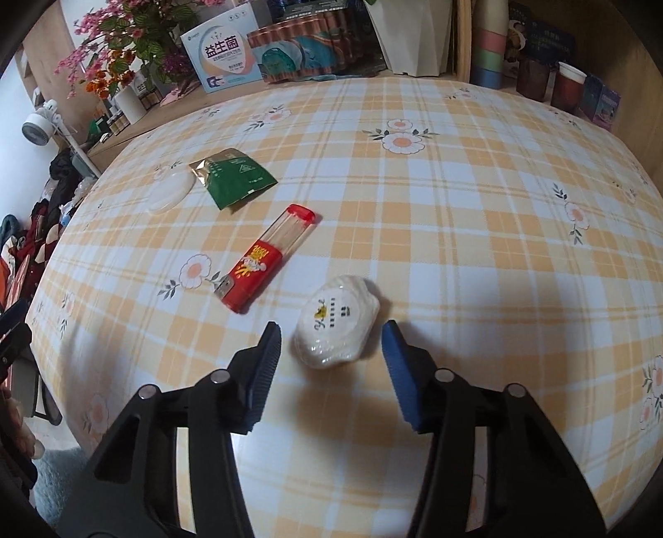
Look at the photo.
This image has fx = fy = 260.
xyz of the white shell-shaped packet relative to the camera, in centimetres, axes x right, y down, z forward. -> (0.3, 2.8, 12.0)
